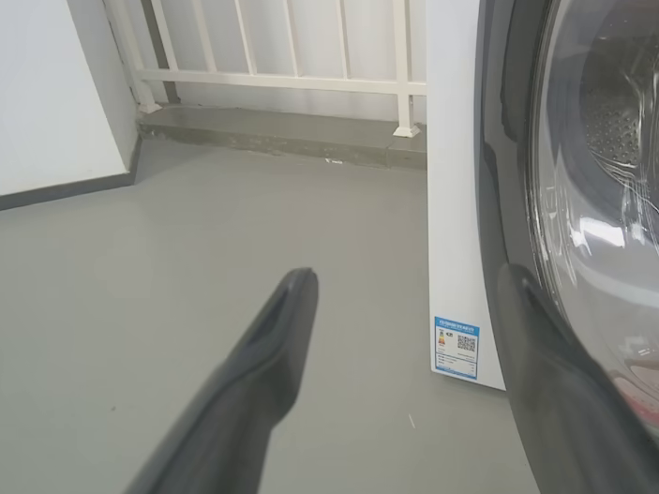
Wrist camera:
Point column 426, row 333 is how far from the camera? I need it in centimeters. Approx. 78.6 cm
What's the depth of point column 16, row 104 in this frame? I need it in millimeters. Approx. 1219 mm
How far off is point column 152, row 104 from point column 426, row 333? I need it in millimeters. Approx. 1322 mm
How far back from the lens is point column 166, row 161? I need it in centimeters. Approx. 147.9 cm
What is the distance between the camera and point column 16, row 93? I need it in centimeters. Approx. 120.4 cm
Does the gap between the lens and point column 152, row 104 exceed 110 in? No
